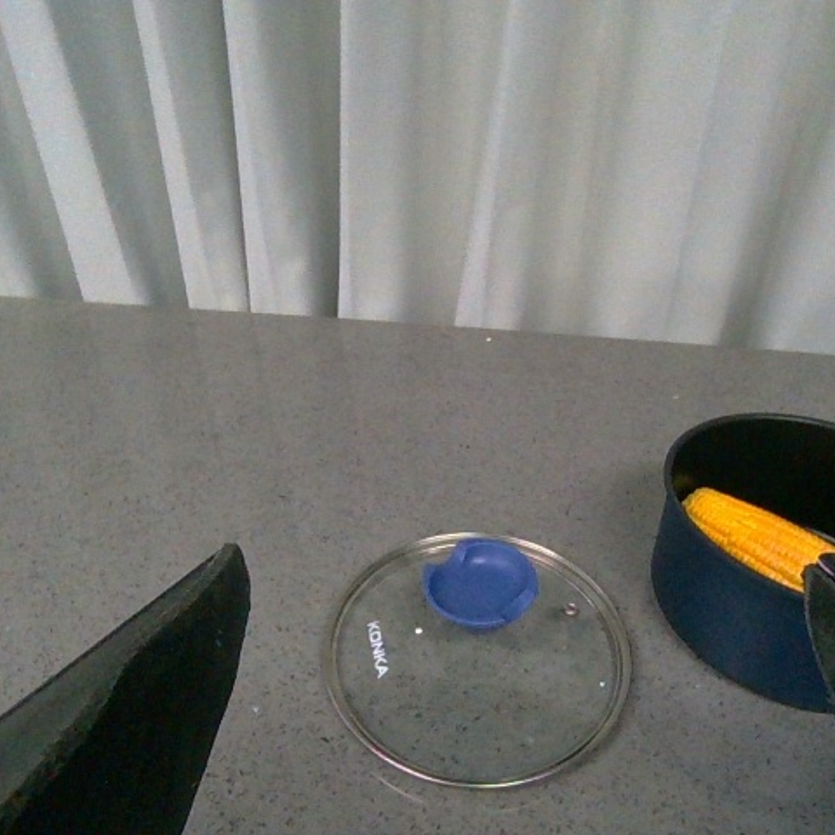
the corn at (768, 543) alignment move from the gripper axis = 0.162 m right; 0.174 m down.
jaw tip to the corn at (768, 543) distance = 0.322 m.
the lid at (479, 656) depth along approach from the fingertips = 0.190 m.
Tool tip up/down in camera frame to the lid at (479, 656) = Down.
